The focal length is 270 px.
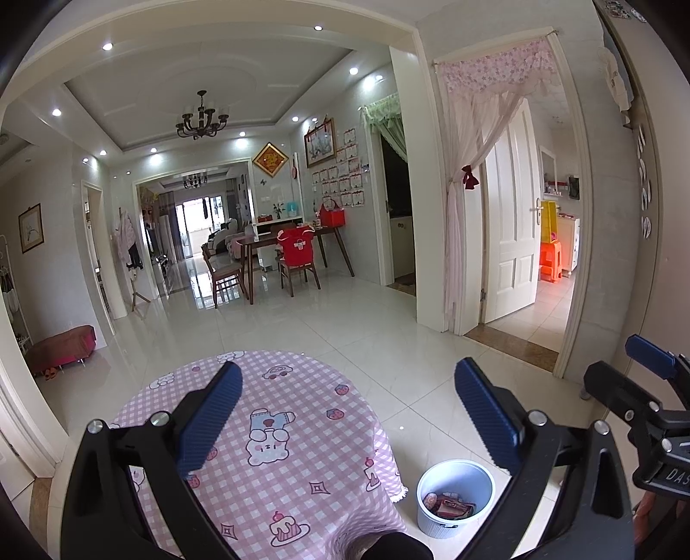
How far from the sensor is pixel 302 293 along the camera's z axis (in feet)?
10.57

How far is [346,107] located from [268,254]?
272.1 cm

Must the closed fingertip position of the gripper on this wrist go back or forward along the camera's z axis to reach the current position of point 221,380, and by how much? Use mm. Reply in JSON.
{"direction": "back", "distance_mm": 32}

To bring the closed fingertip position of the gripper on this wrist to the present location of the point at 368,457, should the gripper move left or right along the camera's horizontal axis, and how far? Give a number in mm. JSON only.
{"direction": "right", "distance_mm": 32}

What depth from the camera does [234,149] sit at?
12.907 ft

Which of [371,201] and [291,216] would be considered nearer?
[371,201]

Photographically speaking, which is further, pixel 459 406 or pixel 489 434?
pixel 459 406

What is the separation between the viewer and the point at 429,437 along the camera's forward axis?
109.6cm

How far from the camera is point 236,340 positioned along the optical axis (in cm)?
224.4

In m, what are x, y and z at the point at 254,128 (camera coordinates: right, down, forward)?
(-1.580, -2.719, 3.685)

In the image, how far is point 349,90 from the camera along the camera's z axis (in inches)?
104.64

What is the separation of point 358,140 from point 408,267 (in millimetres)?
1721

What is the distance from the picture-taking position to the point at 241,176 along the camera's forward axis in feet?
15.70

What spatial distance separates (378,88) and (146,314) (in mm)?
4284

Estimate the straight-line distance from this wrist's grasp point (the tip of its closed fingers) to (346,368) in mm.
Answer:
1676

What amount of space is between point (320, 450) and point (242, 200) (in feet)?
17.68

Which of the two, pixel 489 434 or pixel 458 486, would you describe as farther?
pixel 458 486

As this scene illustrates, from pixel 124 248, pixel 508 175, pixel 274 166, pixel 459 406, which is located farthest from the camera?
pixel 274 166

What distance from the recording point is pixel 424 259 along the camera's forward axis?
6.449 ft

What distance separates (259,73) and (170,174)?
2.46 metres

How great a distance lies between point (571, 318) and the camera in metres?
1.12

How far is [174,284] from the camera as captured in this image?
4267 millimetres

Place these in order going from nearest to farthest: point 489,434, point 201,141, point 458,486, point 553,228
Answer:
point 489,434
point 458,486
point 553,228
point 201,141

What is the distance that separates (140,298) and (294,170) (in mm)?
3542

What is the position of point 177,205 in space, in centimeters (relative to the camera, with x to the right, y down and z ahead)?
(-361.0, -176.3, 457.0)

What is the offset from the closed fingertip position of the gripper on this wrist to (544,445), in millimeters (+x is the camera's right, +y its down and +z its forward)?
(60, 13, -77)

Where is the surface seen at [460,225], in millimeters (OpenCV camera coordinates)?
(764, -429, 1654)
